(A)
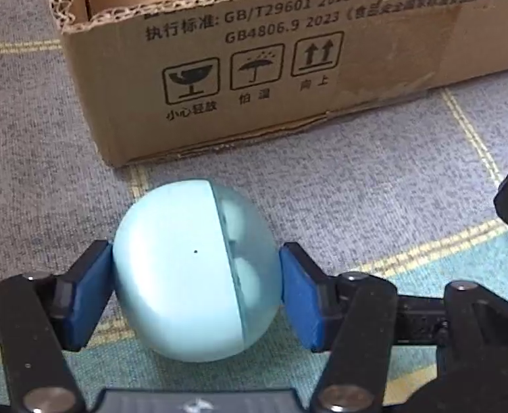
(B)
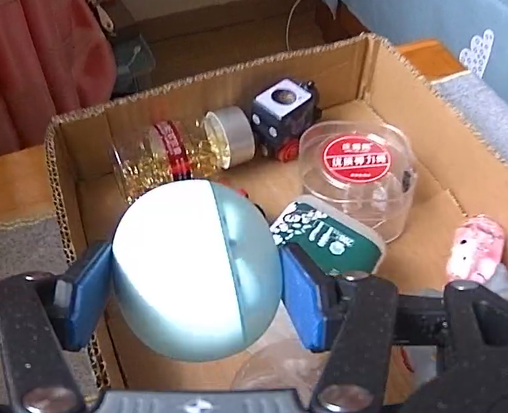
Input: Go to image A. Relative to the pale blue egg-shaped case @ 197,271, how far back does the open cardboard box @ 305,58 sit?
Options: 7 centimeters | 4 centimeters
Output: 4 centimeters
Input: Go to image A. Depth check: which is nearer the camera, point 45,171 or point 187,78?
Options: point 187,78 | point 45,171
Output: point 187,78
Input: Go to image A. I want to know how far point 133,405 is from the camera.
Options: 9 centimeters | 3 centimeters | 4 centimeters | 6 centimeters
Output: 6 centimeters
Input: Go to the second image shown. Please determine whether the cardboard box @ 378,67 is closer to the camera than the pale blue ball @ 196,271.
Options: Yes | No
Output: No
